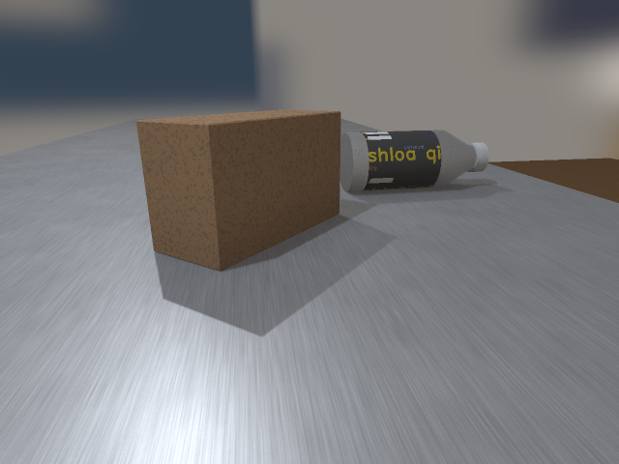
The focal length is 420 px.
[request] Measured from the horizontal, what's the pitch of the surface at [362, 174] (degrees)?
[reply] 75 deg.
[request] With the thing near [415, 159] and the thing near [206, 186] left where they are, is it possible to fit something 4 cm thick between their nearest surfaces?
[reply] Yes.
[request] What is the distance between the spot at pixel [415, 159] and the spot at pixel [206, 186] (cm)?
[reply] 24 cm.
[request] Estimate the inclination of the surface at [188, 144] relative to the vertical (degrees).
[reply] 0 deg.
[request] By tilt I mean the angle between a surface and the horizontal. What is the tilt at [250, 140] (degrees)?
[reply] 90 deg.
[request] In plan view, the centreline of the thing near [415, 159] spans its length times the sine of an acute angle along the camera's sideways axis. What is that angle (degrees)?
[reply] 80 deg.
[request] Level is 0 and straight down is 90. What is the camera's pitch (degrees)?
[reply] 19 deg.
